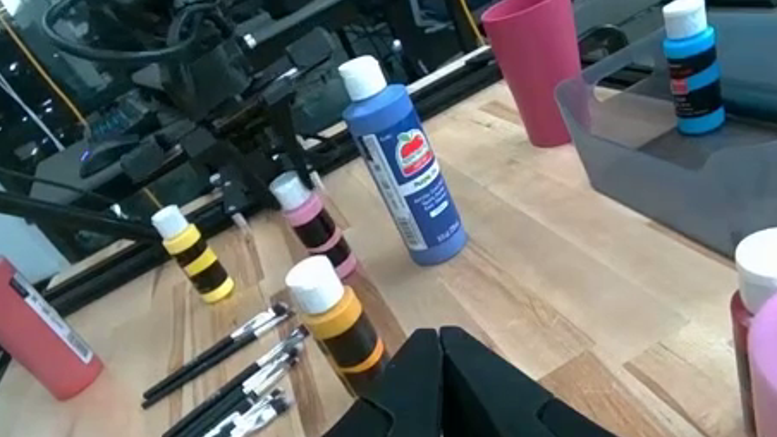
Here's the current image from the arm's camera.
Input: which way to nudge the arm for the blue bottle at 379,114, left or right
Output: left
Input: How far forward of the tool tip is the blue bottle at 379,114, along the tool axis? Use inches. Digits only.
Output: 12
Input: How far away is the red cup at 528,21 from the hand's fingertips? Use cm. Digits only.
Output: 42
